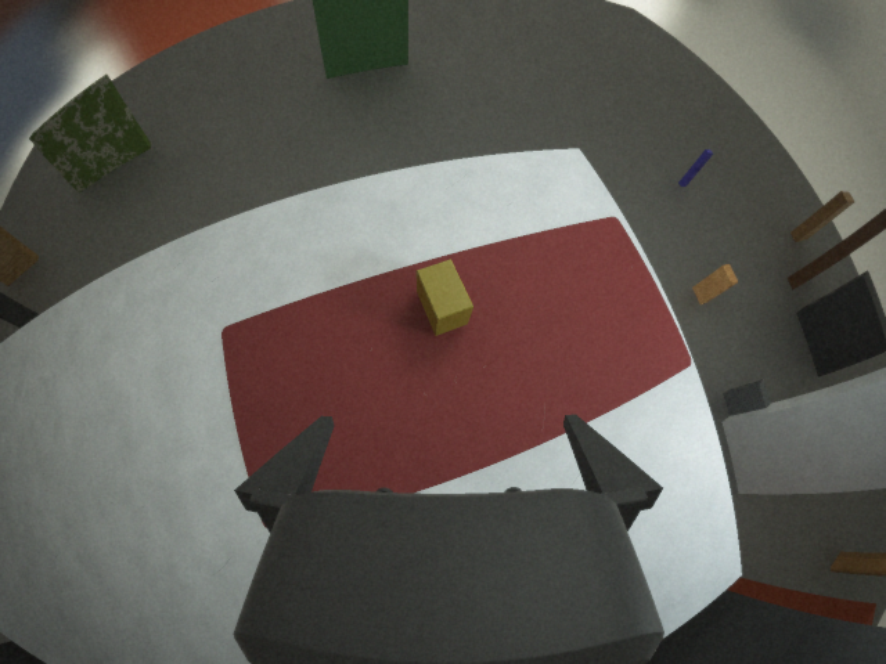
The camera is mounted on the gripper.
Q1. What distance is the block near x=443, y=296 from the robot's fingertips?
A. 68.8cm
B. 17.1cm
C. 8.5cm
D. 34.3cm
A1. B.

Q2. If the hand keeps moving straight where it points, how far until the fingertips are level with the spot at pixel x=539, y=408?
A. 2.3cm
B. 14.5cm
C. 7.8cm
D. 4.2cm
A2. B.

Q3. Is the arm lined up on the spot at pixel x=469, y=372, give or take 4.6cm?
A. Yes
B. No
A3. B.

